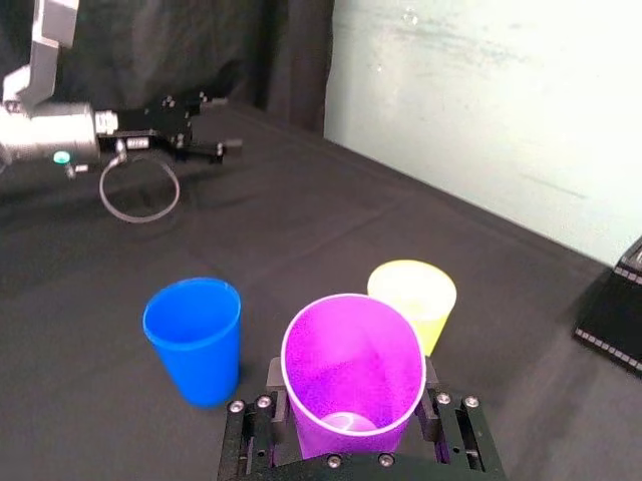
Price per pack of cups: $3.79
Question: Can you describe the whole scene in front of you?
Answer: Three cups, one blue, one purple and one yellow, are in view over a dark cloth-covered surface, with the purple one between the jaws of my gripper. Another robot arm with a dark gripper reaches in from the upper left. A pale panel stands at the back right, and a dark object with light-marked edges is at the right edge.

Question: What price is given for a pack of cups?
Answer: The price given is $3.79 per pack.

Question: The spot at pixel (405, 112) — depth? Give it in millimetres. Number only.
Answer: 906

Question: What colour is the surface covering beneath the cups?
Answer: It is dark grey.

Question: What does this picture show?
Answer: It shows a view over my gripper of colourful cups on a dark cloth, with another robot arm at the upper left.

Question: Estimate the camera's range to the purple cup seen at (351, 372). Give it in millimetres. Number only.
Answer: 194

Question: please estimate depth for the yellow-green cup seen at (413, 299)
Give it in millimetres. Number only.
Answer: 297

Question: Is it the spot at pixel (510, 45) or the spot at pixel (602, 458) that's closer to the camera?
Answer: spot at pixel (602, 458)

